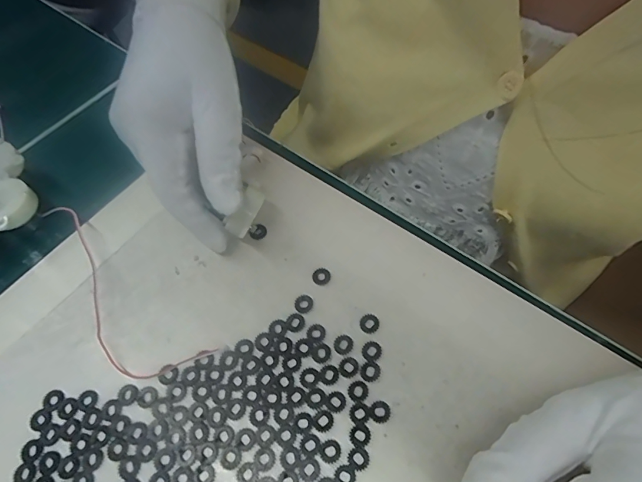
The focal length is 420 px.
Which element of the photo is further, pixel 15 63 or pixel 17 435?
pixel 15 63

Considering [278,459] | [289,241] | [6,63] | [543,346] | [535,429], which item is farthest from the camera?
[6,63]

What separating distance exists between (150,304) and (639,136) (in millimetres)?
268

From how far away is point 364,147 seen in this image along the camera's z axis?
0.936ft

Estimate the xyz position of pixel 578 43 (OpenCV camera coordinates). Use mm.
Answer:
(119, -91, 194)

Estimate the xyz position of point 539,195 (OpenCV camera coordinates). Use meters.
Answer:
(0.123, -0.026, 0.237)

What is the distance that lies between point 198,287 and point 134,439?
0.085m

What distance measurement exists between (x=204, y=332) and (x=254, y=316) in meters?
0.029

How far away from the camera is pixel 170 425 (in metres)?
0.215

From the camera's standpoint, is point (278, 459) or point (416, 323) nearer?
point (278, 459)

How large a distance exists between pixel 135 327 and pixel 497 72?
0.791 ft

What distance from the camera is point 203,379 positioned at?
0.225m

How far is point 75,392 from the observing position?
0.226 metres

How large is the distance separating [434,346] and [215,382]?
118 millimetres

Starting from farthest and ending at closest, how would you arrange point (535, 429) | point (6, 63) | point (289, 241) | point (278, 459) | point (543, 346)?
point (6, 63), point (289, 241), point (543, 346), point (278, 459), point (535, 429)

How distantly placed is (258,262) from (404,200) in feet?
0.385

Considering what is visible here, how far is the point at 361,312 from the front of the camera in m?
0.236

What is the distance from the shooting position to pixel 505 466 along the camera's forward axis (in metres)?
0.169

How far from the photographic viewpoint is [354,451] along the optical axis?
8.03 inches

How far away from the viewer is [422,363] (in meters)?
0.222

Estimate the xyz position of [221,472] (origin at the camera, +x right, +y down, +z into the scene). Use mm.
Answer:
(-48, 112, 203)

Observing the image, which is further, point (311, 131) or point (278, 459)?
point (311, 131)

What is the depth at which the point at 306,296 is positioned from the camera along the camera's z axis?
0.798 feet
